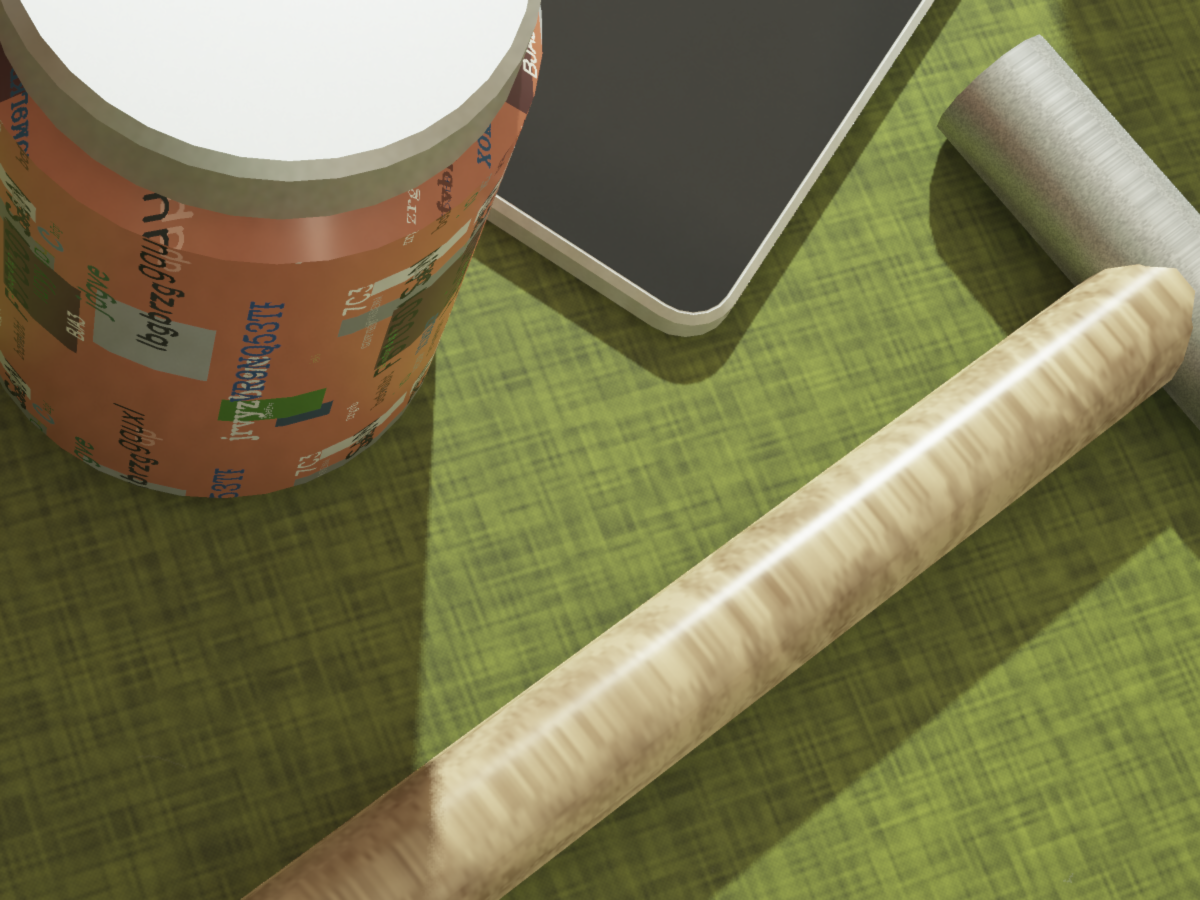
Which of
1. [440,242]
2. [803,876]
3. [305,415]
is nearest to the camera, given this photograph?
[440,242]

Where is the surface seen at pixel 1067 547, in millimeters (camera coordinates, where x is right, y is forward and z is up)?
(88, 465, -18)

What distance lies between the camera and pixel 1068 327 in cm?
45.5

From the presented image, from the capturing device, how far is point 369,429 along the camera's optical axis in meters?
0.42

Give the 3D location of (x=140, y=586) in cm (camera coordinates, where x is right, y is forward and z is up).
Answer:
(-7.8, 42.3, -2.3)

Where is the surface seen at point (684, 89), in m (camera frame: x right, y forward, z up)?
(0.016, 0.475, 0.069)

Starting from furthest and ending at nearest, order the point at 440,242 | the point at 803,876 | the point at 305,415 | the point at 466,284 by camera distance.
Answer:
the point at 466,284 → the point at 803,876 → the point at 305,415 → the point at 440,242

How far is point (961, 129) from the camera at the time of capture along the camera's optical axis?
0.48 meters

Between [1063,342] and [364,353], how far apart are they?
0.456 ft

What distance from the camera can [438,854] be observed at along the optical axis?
390mm

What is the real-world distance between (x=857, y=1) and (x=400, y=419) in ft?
0.42

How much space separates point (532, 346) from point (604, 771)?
90mm

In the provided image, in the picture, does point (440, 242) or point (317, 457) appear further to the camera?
point (317, 457)

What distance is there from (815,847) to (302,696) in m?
0.09

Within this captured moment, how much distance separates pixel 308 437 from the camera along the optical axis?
16.11 inches

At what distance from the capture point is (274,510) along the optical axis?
43.3cm

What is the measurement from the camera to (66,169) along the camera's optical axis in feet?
1.12

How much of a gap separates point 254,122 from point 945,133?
0.19 m

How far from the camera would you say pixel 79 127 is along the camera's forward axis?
0.33 metres

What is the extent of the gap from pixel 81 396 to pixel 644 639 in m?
0.10

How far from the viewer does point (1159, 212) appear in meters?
0.47

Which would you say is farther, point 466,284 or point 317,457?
point 466,284
